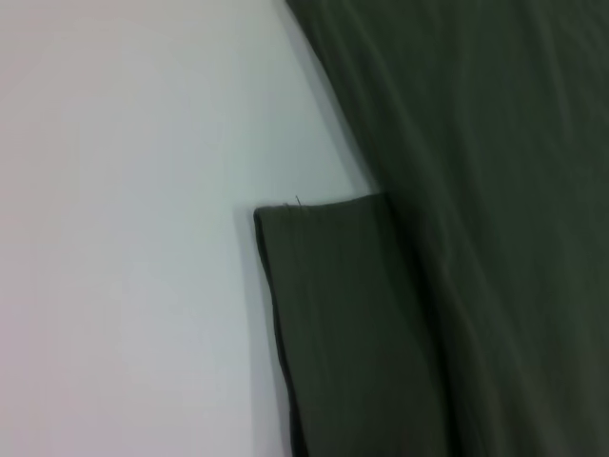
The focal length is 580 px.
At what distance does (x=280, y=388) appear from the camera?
0.198m

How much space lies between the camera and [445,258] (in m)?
0.242

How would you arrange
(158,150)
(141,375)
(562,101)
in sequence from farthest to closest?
(562,101)
(158,150)
(141,375)

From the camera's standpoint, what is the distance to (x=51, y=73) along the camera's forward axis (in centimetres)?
21.9

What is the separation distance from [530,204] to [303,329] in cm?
13.9

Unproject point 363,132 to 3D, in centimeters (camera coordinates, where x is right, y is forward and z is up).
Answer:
(3.0, 26.5, 4.6)

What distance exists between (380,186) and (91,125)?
0.399ft

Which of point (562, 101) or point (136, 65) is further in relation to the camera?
point (562, 101)

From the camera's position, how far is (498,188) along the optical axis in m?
0.277

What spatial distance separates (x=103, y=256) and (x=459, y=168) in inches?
6.50

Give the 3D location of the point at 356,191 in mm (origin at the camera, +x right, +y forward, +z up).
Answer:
(25, 251, 18)

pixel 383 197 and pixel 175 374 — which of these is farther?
pixel 383 197

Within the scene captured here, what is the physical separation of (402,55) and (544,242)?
115 millimetres

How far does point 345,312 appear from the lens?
8.72 inches

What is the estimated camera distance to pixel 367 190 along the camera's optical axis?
0.834ft

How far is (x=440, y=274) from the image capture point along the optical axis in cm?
23.8

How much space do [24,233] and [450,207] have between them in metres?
0.171

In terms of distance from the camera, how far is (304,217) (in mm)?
233

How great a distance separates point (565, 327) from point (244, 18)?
0.200 metres

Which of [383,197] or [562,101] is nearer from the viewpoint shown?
[383,197]

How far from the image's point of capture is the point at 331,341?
214 mm

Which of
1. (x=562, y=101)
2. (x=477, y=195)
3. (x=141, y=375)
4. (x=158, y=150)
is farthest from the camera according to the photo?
(x=562, y=101)

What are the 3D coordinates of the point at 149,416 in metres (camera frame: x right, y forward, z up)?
(-0.045, 0.178, -0.056)
